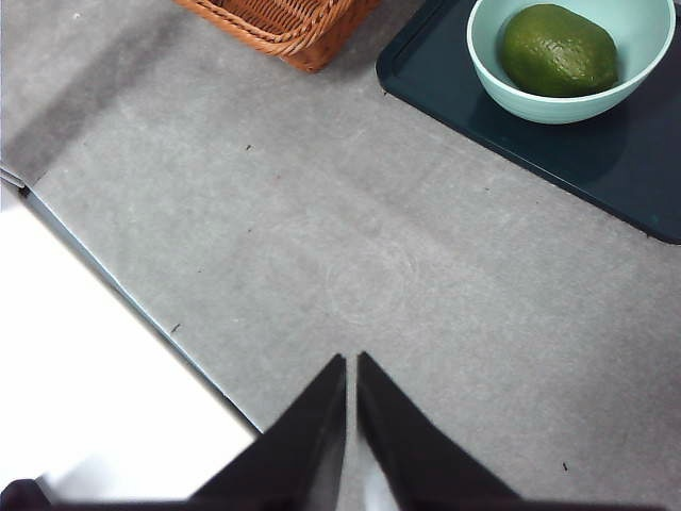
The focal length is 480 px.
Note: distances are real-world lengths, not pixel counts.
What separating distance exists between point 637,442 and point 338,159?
0.268m

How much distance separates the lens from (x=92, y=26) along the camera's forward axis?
0.511 meters

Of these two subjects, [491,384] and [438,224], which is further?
[438,224]

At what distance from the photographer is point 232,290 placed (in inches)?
14.12

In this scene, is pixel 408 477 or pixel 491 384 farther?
pixel 491 384

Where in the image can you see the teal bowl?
[511, 81]

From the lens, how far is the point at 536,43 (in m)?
0.309

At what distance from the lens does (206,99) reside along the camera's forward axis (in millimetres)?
433

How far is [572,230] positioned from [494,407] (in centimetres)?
12.5

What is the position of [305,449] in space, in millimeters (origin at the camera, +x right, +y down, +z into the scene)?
(-7, 32, 78)

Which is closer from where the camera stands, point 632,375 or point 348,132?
point 632,375

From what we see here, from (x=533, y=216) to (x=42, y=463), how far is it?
15.31 inches

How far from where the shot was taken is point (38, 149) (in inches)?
18.28

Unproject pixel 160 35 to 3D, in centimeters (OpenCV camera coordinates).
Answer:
(-18.7, -21.7, 47.9)

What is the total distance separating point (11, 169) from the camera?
46.5cm

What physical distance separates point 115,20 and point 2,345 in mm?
341

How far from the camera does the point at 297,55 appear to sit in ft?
1.226

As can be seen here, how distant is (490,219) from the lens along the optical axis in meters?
0.329

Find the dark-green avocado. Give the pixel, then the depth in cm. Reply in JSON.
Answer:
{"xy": [560, 49], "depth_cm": 30.2}
